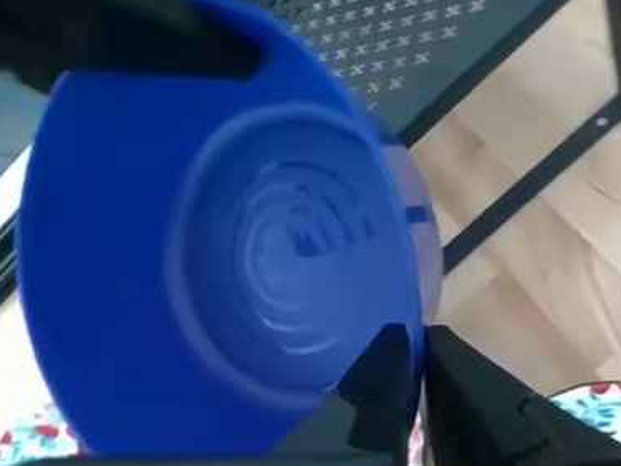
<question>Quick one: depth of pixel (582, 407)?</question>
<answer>Roughly 230 mm from the viewpoint.</answer>
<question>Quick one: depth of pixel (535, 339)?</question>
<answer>Roughly 296 mm from the viewpoint.</answer>
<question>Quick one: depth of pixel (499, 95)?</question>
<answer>Roughly 368 mm from the viewpoint.</answer>
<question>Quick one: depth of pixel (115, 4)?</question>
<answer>Roughly 117 mm from the viewpoint.</answer>
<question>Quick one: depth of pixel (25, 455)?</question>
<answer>Roughly 463 mm from the viewpoint.</answer>
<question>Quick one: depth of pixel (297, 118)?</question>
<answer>Roughly 145 mm from the viewpoint.</answer>
